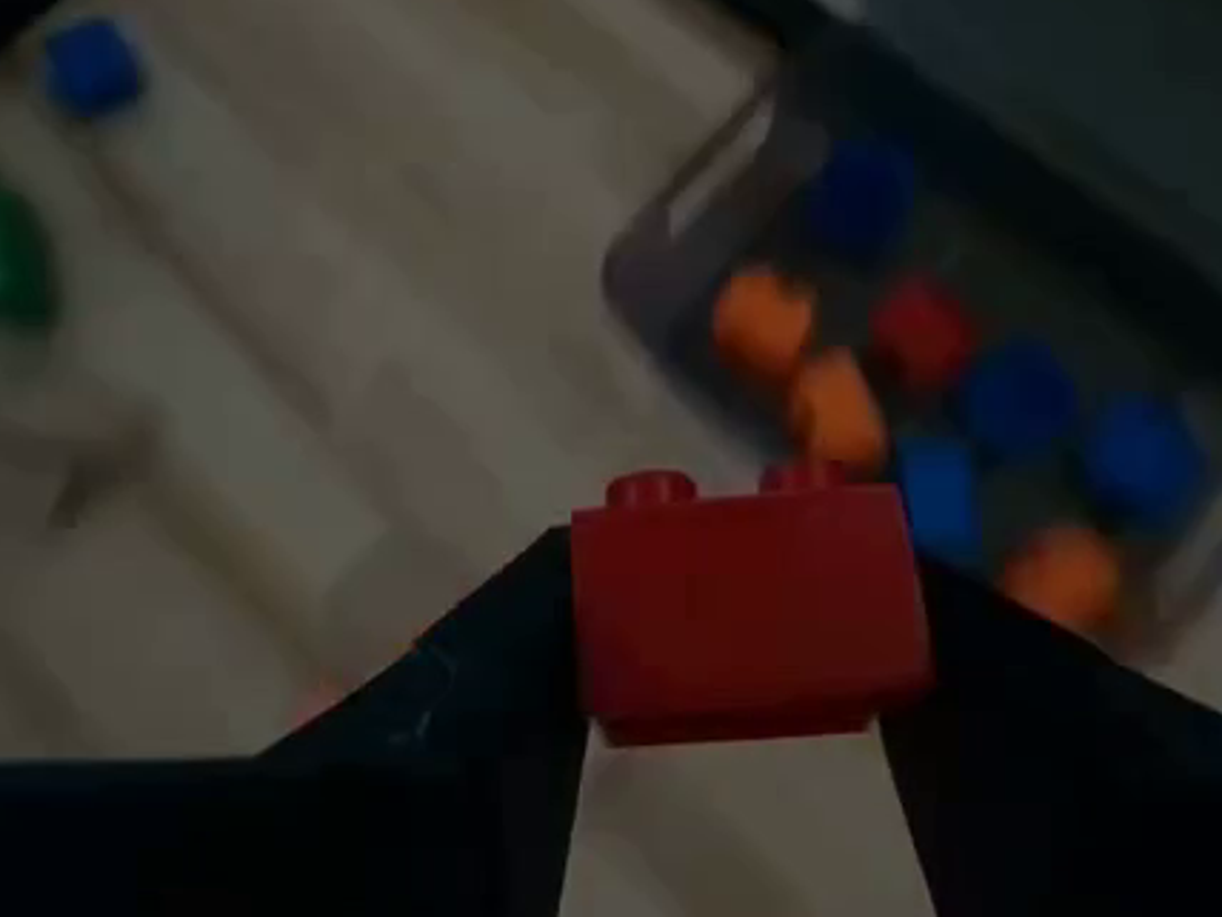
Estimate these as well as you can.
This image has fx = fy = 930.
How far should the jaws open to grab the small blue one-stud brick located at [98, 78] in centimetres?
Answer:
3.8
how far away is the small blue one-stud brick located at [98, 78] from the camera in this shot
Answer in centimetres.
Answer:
40.8
